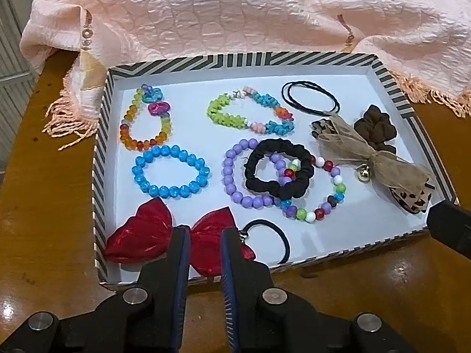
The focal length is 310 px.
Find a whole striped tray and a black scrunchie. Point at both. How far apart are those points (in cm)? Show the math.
Whole striped tray: pixel (369, 220), depth ≈ 25.5 cm
Black scrunchie: pixel (272, 145), depth ≈ 27.9 cm
Offset across the image ≈ 11.5 cm
Depth offset = 27.9 - 25.5 = 2.4 cm
Total distance = √(offset across the image² + depth offset²) = √(11.5² + 2.4²) = 11.7 cm
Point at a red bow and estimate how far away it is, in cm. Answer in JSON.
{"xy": [144, 238], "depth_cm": 22.6}
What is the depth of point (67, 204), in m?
0.27
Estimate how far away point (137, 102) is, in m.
0.32
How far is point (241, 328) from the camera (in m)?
0.07
